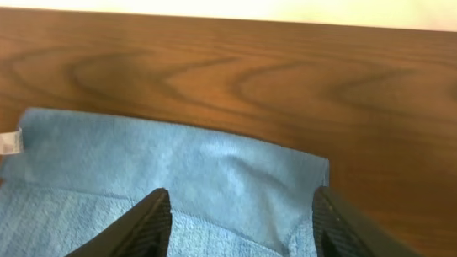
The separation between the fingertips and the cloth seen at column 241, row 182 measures 6.4 inches.
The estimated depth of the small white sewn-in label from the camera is 11.2 inches.
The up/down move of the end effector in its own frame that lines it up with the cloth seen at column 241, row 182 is 3.8 inches down.
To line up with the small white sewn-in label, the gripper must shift left.
